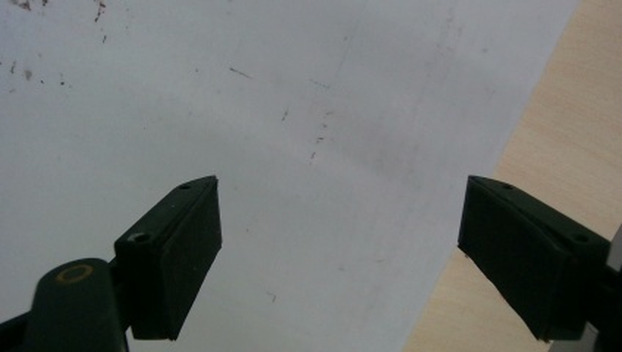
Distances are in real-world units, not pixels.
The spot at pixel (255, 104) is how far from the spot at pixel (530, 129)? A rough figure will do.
~19 cm
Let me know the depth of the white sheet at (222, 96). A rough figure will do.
~21 cm
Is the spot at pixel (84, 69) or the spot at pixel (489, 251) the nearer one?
The spot at pixel (489, 251)
